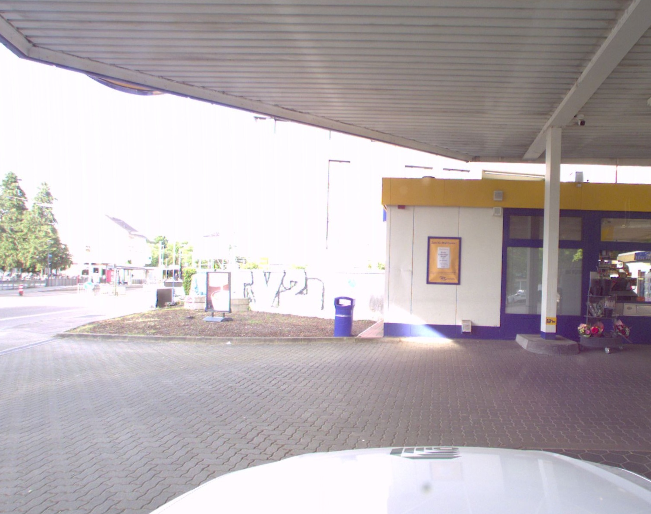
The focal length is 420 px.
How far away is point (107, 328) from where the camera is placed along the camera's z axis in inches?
520

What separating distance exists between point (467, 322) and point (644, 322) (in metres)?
3.91

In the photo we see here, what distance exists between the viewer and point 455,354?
737 centimetres

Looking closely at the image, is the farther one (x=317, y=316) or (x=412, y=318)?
(x=317, y=316)

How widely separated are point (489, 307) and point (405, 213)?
9.14 feet

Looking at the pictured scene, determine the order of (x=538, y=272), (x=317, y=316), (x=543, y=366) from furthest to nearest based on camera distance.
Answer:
1. (x=317, y=316)
2. (x=538, y=272)
3. (x=543, y=366)

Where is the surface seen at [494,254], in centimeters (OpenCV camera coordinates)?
(377, -9, 876)

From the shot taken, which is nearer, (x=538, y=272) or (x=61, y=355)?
(x=538, y=272)

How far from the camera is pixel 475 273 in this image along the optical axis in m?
8.81

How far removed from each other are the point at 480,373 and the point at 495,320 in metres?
2.98

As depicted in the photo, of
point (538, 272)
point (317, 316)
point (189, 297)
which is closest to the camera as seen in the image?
point (538, 272)

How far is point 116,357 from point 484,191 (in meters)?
8.31

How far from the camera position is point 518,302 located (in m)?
8.58

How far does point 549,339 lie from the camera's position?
24.3 ft

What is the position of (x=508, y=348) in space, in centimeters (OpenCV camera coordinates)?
(363, 177, 764)

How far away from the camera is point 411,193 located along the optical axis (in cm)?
922

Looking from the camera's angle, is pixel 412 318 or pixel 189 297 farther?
pixel 189 297

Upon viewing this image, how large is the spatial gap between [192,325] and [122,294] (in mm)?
27874

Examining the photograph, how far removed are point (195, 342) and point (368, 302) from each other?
5.78 m

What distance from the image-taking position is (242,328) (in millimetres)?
11756

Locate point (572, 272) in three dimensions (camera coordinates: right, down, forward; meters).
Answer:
(5.45, 0.30, 8.33)

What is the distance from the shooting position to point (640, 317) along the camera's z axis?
25.7 ft

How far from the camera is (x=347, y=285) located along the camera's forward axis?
15.2 m
